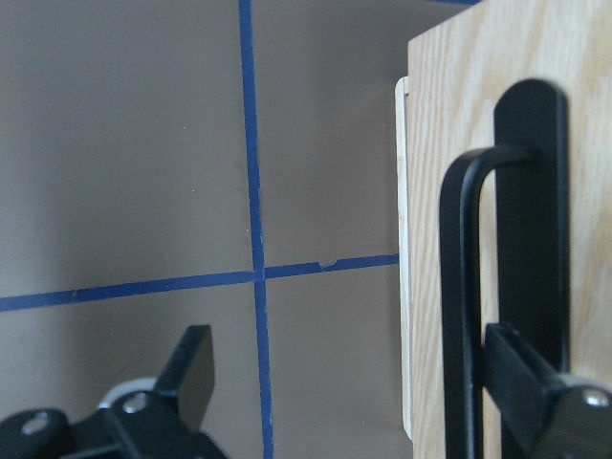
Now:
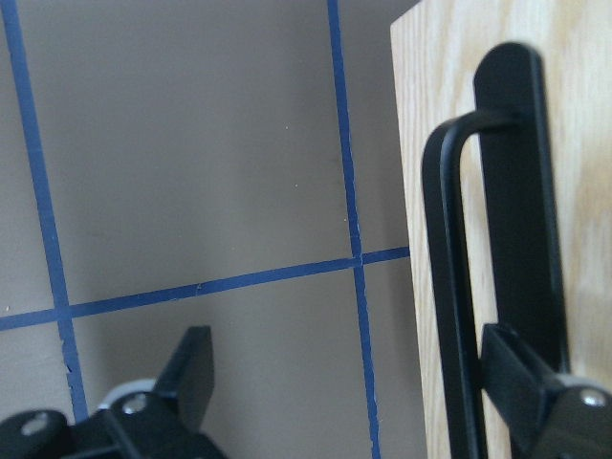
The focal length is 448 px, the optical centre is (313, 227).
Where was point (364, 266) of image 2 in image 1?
[266, 281]
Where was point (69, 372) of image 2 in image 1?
out of view
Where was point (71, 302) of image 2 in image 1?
out of view
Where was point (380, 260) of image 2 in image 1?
[283, 275]
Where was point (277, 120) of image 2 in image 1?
[175, 118]
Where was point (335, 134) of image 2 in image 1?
[240, 138]
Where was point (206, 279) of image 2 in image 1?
[84, 286]
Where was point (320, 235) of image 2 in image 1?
[218, 246]
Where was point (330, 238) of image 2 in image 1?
[229, 249]
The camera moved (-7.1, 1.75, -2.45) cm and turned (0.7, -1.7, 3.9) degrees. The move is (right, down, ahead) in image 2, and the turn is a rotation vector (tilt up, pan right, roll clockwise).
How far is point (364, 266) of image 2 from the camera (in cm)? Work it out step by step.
Match in image 1: (266, 281)
Lens distortion: small
Without the rotation = (266, 281) rotated by (-0.7, 1.7, -3.9) degrees = (283, 289)
Shift in x = 283 - 364 = -81 px
Pixels from centre = 283 - 313 = -30 px
Depth = (focal length · move right - pixels from centre · move ahead) / shift = (448 · (-7.1) - (-30) · (-2.45)) / (-81) = (-3180.8 - 73.5) / (-81) = -3254.3 / (-81) = 40.2 cm
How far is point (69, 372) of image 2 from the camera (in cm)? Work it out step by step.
Match in image 1: out of view, so can't triangulate
Depth ≈ 34.0 cm
